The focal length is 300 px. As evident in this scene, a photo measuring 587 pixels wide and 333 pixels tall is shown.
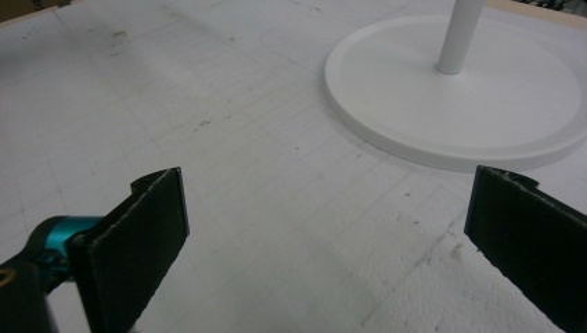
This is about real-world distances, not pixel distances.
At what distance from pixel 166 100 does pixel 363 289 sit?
0.23m

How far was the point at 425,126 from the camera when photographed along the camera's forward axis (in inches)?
8.09

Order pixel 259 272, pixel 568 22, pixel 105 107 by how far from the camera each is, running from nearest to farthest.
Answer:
pixel 259 272 < pixel 105 107 < pixel 568 22

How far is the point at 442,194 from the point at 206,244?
14.1 centimetres

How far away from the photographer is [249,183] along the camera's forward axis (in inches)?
7.80

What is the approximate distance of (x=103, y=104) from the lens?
0.28m

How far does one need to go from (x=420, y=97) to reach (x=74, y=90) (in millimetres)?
320

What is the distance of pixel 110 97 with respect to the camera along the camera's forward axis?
28.2cm

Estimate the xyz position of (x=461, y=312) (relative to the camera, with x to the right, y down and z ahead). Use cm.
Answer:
(7.7, 6.7, 13.6)

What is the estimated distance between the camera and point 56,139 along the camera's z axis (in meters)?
0.25

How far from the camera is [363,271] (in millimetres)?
153

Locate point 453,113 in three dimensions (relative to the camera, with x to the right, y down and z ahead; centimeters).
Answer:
(11.4, -3.8, 21.2)

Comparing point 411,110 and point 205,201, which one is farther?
point 411,110

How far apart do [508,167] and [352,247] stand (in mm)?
112

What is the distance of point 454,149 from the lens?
189 millimetres

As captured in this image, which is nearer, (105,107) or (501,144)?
(501,144)

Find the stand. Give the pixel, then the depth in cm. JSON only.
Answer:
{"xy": [457, 104], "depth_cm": 21.8}

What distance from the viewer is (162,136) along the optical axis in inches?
9.37
